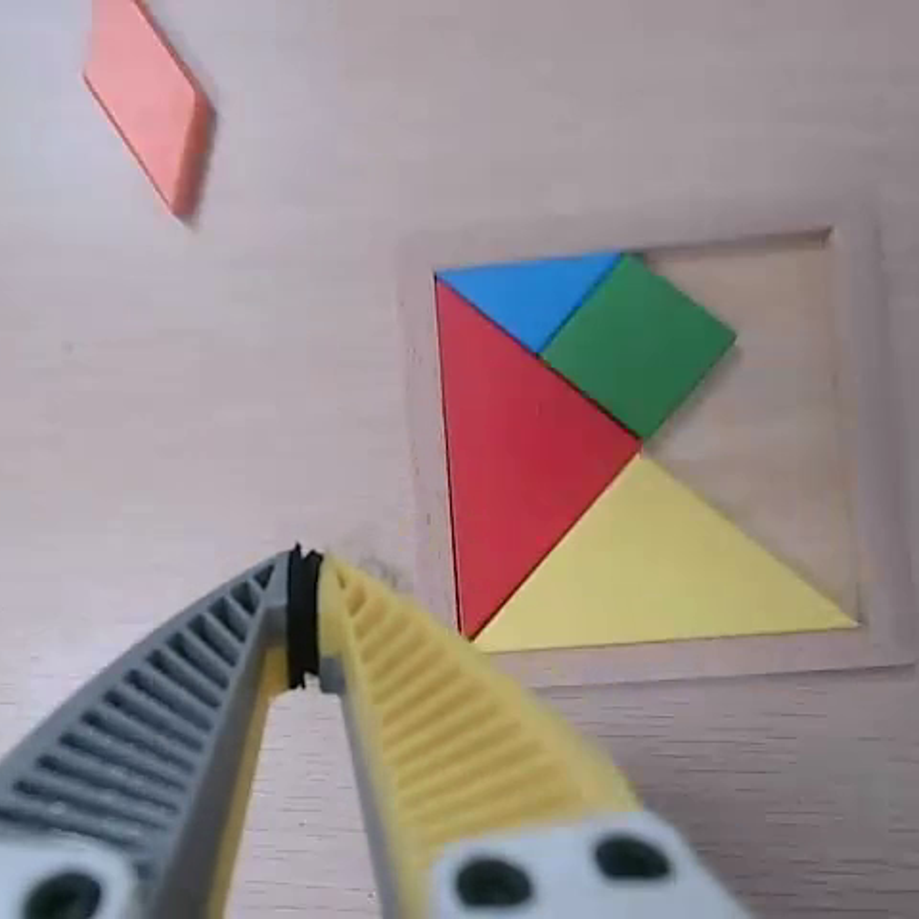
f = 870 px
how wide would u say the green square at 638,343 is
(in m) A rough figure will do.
Close to 0.04 metres.

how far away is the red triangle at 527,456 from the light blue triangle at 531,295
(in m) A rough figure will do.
approx 0.04 metres

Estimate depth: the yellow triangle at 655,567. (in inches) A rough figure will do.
About 9 inches.

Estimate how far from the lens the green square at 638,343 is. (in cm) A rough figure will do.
I'd estimate 23 centimetres.

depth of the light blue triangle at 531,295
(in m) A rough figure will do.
0.23 metres.

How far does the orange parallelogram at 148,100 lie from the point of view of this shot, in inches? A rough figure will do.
Depth: 10 inches.

